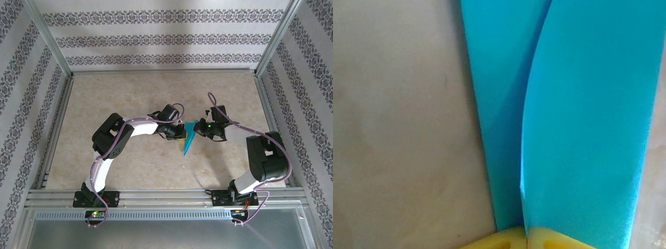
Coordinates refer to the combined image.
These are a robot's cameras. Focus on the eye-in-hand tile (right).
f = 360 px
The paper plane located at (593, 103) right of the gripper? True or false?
true

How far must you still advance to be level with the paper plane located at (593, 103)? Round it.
roughly 1 cm

